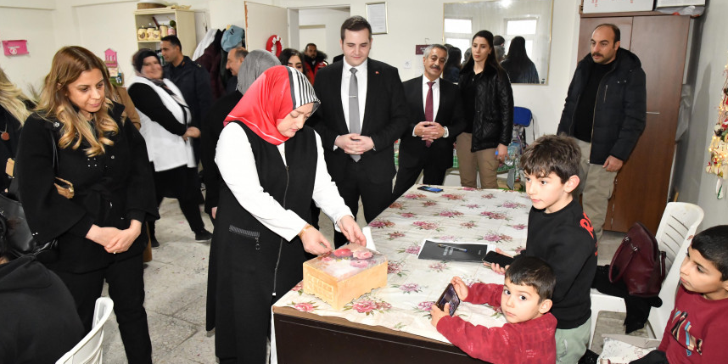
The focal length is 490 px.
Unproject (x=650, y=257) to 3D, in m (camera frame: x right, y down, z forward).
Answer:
(1.21, 0.32, 2.06)

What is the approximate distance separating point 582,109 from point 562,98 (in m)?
1.43

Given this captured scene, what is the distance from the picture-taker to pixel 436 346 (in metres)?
1.37

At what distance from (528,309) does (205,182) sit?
1.64 m

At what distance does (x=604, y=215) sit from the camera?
3.81m

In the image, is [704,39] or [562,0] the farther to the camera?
[562,0]

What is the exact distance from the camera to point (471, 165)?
405 centimetres

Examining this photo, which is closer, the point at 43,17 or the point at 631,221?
the point at 631,221

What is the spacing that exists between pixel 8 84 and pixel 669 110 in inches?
171

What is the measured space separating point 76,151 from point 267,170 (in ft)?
2.21

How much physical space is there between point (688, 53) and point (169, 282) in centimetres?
452

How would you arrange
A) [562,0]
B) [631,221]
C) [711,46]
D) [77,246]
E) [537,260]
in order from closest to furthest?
[537,260]
[77,246]
[711,46]
[631,221]
[562,0]

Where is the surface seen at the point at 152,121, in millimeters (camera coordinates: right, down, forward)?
(-1575, -448, 3641)

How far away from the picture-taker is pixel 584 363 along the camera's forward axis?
1824 mm

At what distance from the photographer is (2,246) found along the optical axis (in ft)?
4.24

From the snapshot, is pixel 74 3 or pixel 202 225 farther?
pixel 74 3

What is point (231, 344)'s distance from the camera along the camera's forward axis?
1917 millimetres

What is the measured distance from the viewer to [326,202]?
1982mm

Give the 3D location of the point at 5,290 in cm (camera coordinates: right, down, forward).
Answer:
(-84, 25, 114)

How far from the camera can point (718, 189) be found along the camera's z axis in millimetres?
2711

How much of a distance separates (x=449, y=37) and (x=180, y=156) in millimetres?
3193

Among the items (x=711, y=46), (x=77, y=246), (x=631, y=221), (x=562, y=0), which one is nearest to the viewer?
(x=77, y=246)

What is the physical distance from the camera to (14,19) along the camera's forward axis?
288 inches
